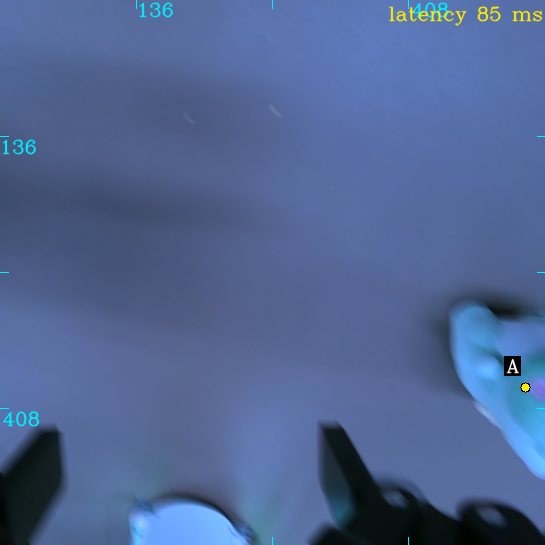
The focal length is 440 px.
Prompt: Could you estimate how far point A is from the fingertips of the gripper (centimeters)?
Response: 32

